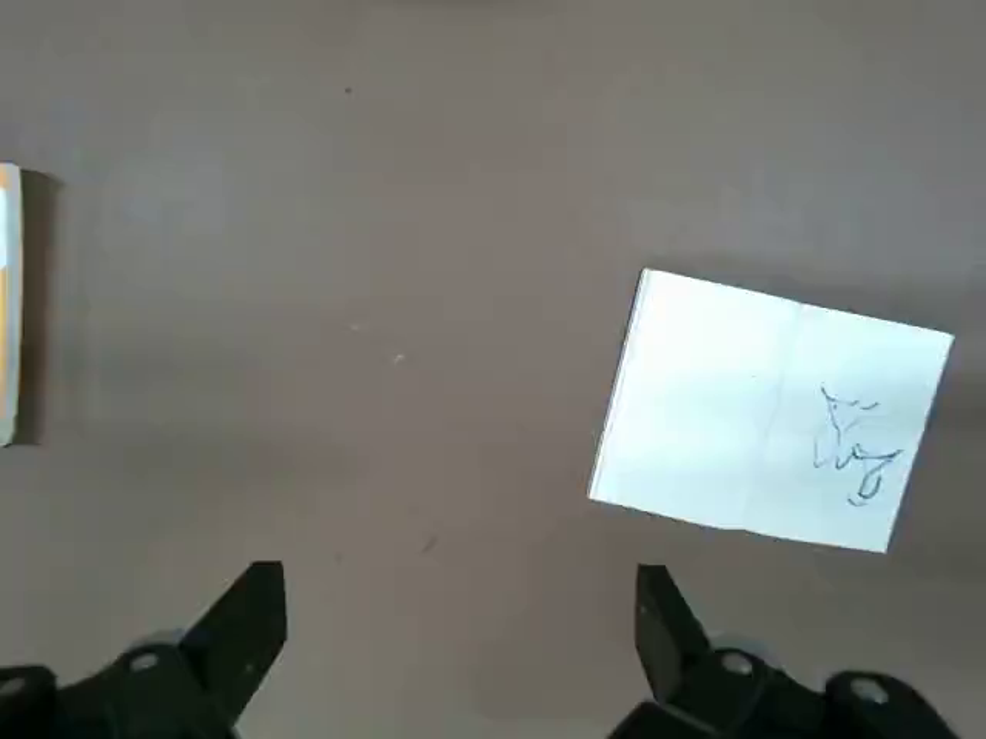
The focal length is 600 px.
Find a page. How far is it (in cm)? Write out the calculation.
Pixel: (694, 404)
Edges: (666, 515), (722, 284)
Size in pixels = sqrt((722 - 666)^2 + (515 - 284)^2) = 238 px
True size ≈ 21.3 cm
Distance from the camera = focal length * true size / size in pixels = 600 * 21.3 / 238 = 53.7 cm
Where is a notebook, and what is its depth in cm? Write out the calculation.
Pixel: (768, 414)
Edges: (615, 383), (918, 449)
Size in pixels = sqrt((918 - 615)^2 + (449 - 383)^2) = 310 px
True size ≈ 29.0 cm
Distance from the camera = focal length * true size / size in pixels = 600 * 29.0 / 310 = 56.1 cm
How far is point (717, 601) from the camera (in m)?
0.568
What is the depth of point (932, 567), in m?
0.568
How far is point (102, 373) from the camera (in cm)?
51.7
